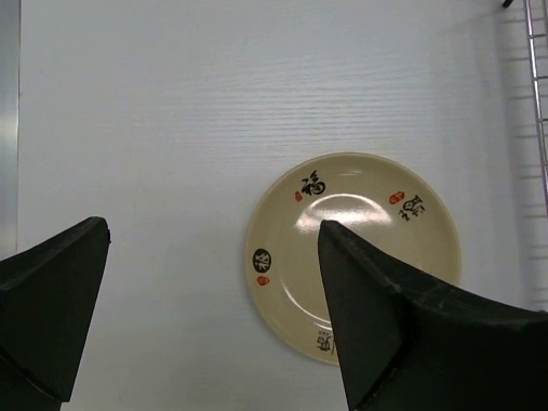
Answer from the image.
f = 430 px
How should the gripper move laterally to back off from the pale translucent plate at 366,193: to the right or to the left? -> Left
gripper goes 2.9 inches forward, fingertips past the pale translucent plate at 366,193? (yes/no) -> No
